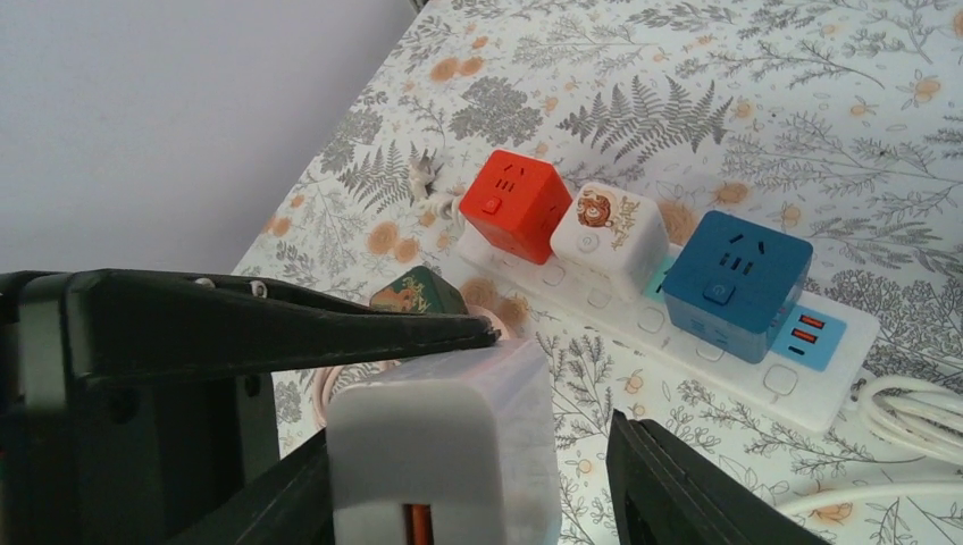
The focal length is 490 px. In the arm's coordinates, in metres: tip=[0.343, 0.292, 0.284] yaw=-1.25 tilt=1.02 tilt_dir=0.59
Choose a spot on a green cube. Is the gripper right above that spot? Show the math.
Green cube: at (419, 294)
Where the gripper would land: (493, 450)
Error right in the image ≈ -0.137 m
Error up in the image ≈ 0.149 m
Image right, in the arm's axes = (cos(yaw), sin(yaw)) = (cos(-1.25), sin(-1.25)) = (0.315, -0.949)
Image up, in the arm's axes = (-sin(yaw), cos(yaw)) = (0.949, 0.315)
Move = error right · image right + error up · image up = -0.137 · (0.315, -0.949) + 0.149 · (0.949, 0.315) = (0.098, 0.177) m
New position = tip + move = (0.343, 0.292) + (0.098, 0.177) = (0.441, 0.469) m
Distance to move = √(0.098² + 0.177²) = 0.202 m
Lined up (within 0.02 m)? 0.202 ≥ 0.02, so no
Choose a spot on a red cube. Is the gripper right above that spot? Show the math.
Red cube: at (516, 201)
Where the gripper would land: (493, 450)
Error right in the image ≈ -0.058 m (as if seen from straight overhead; perspective puts the point's pixel right of the landing spot)
Error up in the image ≈ 0.206 m
Image right, in the arm's axes = (cos(yaw), sin(yaw)) = (cos(-1.25), sin(-1.25)) = (0.315, -0.949)
Image up, in the arm's axes = (-sin(yaw), cos(yaw)) = (0.949, 0.315)
Move = error right · image right + error up · image up = -0.058 · (0.315, -0.949) + 0.206 · (0.949, 0.315) = (0.177, 0.120) m
New position = tip + move = (0.343, 0.292) + (0.177, 0.120) = (0.520, 0.412) m
Distance to move = √(0.177² + 0.120²) = 0.214 m
Lined up (within 0.02 m)? 0.214 ≥ 0.02, so no
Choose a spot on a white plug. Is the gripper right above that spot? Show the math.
White plug: at (610, 237)
Where the gripper would land: (493, 450)
Error right in the image ≈ 0.004 m
Error up in the image ≈ 0.158 m
Image right, in the arm's axes = (cos(yaw), sin(yaw)) = (cos(-1.25), sin(-1.25)) = (0.315, -0.949)
Image up, in the arm's axes = (-sin(yaw), cos(yaw)) = (0.949, 0.315)
Move = error right · image right + error up · image up = 0.004 · (0.315, -0.949) + 0.158 · (0.949, 0.315) = (0.151, 0.046) m
New position = tip + move = (0.343, 0.292) + (0.151, 0.046) = (0.494, 0.338) m
Distance to move = √(0.151² + 0.046²) = 0.158 m
Lined up (within 0.02 m)? 0.158 ≥ 0.02, so no
